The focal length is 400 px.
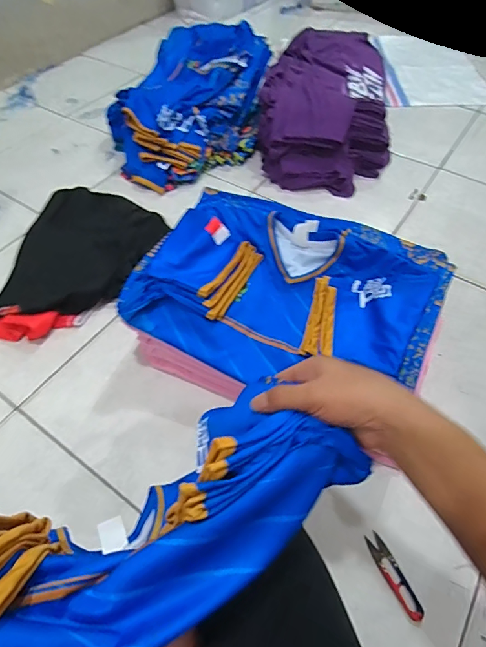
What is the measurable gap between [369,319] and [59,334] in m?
0.636

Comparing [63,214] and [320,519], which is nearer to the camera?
[320,519]

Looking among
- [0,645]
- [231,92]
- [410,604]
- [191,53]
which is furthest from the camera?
[191,53]

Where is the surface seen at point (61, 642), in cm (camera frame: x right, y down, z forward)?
(-13.7, 24.1, 30.4)

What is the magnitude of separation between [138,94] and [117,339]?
772 millimetres

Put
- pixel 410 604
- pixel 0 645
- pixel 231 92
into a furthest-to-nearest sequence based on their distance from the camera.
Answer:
1. pixel 231 92
2. pixel 410 604
3. pixel 0 645

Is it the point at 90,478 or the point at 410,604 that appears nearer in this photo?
the point at 410,604

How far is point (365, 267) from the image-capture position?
0.713 m

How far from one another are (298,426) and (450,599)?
46.3 centimetres

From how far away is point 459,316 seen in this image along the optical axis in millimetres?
889

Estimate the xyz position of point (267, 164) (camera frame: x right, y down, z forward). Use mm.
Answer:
(71, -466, 1178)

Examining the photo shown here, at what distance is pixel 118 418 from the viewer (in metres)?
0.762

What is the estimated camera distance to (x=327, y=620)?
1.631ft

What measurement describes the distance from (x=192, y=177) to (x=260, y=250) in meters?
0.524

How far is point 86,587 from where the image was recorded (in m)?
0.341

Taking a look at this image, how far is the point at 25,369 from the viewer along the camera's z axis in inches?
32.18

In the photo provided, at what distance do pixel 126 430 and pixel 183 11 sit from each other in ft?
7.470

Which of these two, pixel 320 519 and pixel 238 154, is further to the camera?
pixel 238 154

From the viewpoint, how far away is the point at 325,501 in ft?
2.160

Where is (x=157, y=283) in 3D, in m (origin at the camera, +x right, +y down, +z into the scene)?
(-0.146, -0.068, 0.684)

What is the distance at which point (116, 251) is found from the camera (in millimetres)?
962

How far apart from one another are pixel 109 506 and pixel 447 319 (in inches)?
30.27

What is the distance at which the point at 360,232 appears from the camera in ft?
2.469
